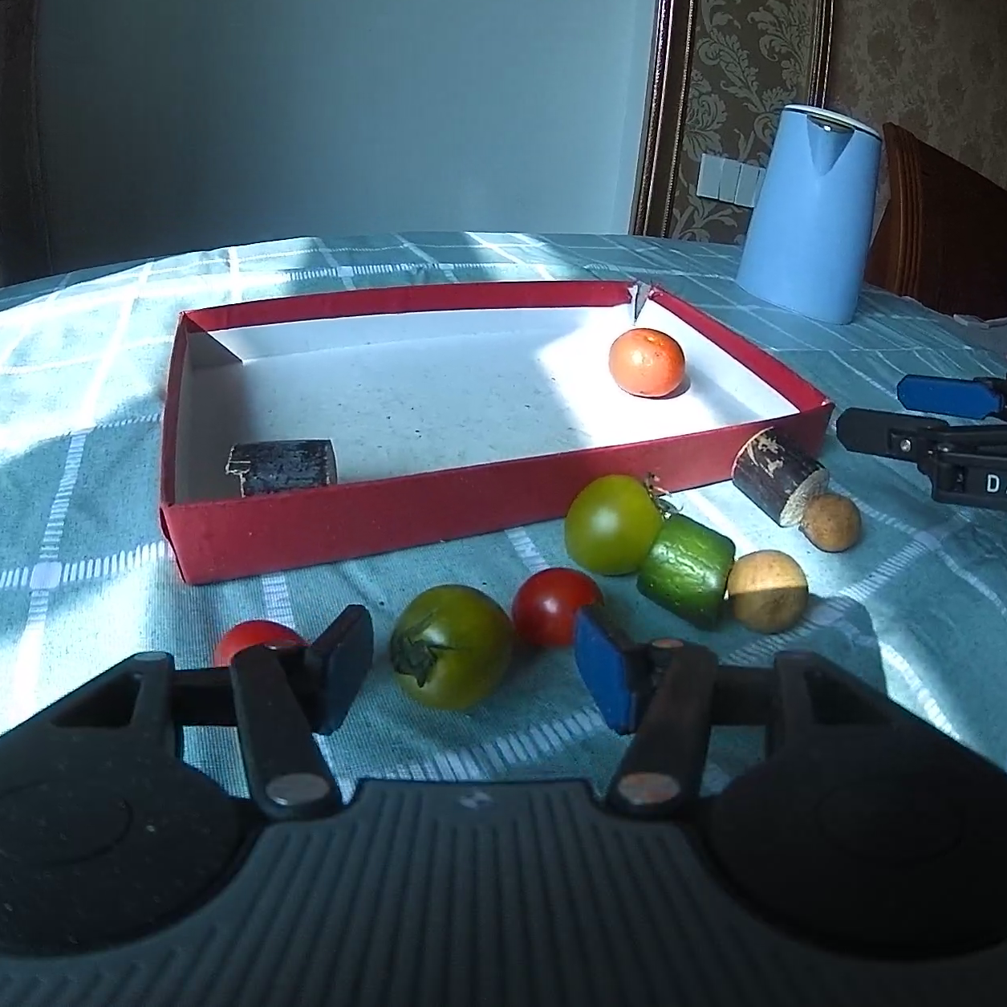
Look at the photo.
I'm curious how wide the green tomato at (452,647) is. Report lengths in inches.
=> 1.3 inches
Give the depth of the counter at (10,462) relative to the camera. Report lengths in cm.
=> 22.4 centimetres
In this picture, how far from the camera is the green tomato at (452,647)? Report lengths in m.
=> 0.146 metres
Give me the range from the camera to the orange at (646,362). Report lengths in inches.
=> 12.4 inches
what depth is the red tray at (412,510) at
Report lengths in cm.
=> 19.6 centimetres
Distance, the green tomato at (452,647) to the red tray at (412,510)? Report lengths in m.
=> 0.061 metres
